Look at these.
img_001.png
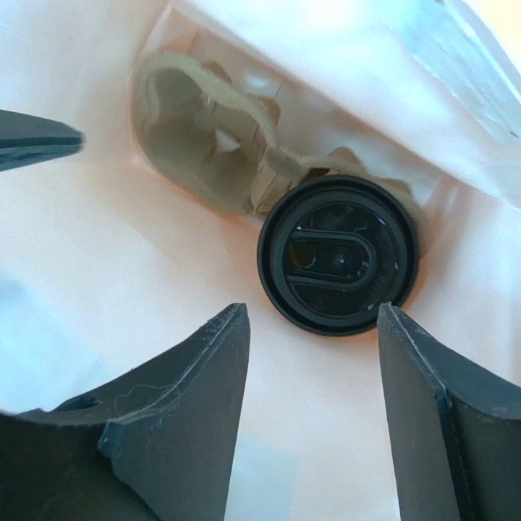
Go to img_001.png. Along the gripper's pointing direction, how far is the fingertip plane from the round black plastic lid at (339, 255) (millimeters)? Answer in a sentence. The approach depth from the fingertips to the round black plastic lid at (339, 255) is about 80mm.
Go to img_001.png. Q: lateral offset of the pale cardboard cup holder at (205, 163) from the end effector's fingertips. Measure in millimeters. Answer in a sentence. Compared with the fingertips, the pale cardboard cup holder at (205, 163) sits off to the side by 77mm to the left.
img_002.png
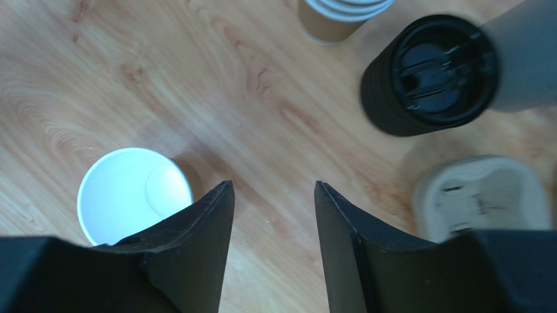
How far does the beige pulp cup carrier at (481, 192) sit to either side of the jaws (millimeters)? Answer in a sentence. The left-right offset of the beige pulp cup carrier at (481, 192) with respect to the end effector is 207mm to the right.
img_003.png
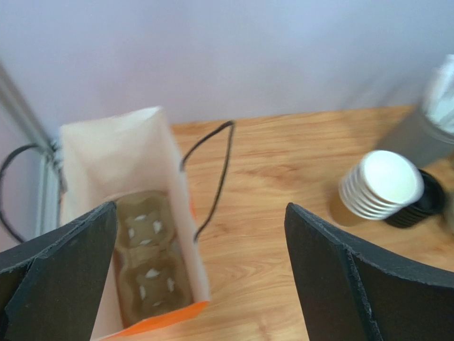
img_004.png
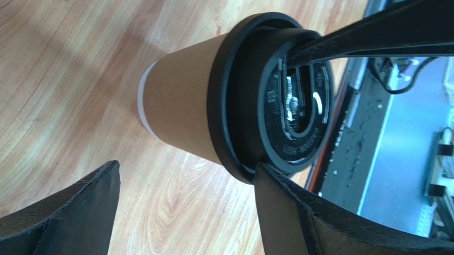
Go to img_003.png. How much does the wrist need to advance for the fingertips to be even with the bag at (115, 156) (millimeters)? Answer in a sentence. The gripper's remaining advance to be level with the bag at (115, 156) is 201mm.
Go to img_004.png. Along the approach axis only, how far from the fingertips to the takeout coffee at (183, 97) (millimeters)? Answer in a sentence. Along where the gripper points, the separation between its tips and the takeout coffee at (183, 97) is 37mm.
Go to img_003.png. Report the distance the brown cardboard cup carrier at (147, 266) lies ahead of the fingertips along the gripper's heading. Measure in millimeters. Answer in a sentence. The forward offset of the brown cardboard cup carrier at (147, 266) from the gripper's fingertips along the tool axis is 113mm.
